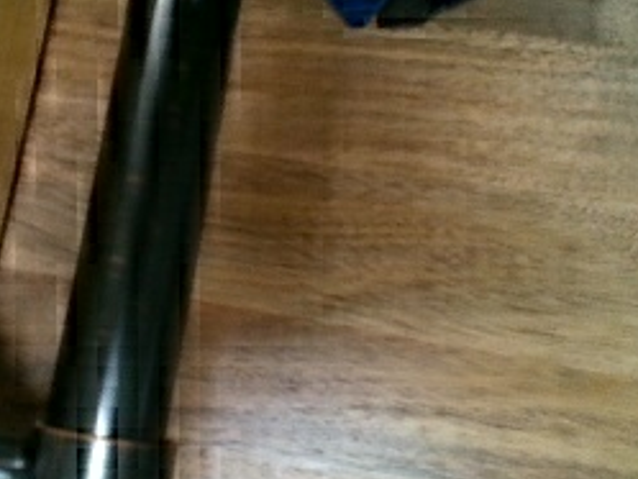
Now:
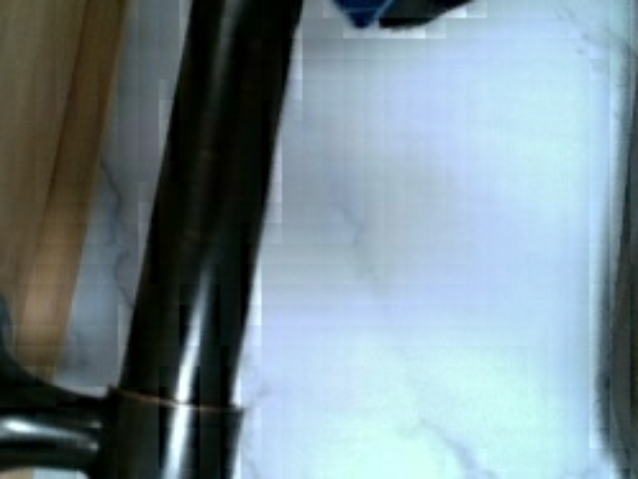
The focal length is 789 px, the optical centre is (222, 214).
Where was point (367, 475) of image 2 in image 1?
out of view
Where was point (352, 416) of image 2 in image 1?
out of view
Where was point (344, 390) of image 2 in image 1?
out of view
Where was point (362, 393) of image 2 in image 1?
out of view
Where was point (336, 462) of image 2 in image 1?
out of view
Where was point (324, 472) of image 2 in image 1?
out of view
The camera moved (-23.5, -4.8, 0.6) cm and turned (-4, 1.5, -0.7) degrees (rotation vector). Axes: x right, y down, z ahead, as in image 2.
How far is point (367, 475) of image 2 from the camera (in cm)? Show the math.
Match in image 1: out of view, so can't triangulate
Estimated depth: about 23.3 cm
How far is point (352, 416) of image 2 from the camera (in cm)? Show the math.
Match in image 1: out of view, so can't triangulate
Estimated depth: about 23.5 cm
